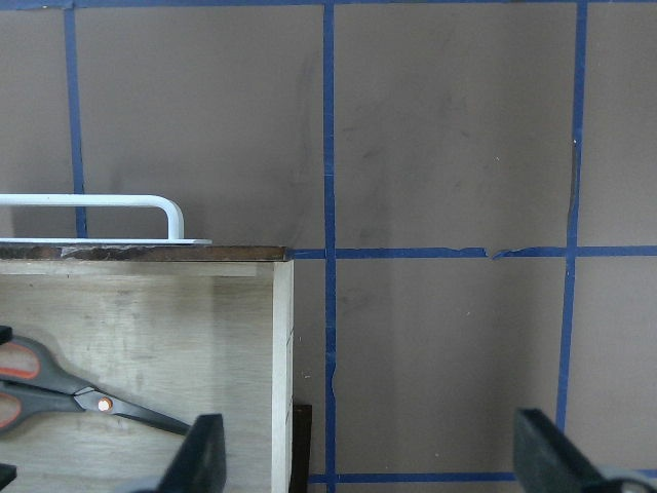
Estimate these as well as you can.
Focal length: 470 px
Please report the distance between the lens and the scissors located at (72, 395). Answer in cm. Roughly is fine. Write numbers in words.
Thirty-six centimetres.
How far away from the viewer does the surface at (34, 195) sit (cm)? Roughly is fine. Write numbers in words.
Thirty-three centimetres.
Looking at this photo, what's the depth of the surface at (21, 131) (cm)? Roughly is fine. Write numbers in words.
Forty-six centimetres.
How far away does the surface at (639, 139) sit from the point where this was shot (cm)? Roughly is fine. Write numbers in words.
Forty-six centimetres.
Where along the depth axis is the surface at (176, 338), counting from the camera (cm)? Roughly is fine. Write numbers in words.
Thirty-six centimetres.
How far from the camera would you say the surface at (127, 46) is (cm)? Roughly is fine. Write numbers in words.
Forty-five centimetres.
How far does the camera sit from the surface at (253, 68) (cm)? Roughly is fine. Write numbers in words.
Forty-five centimetres.
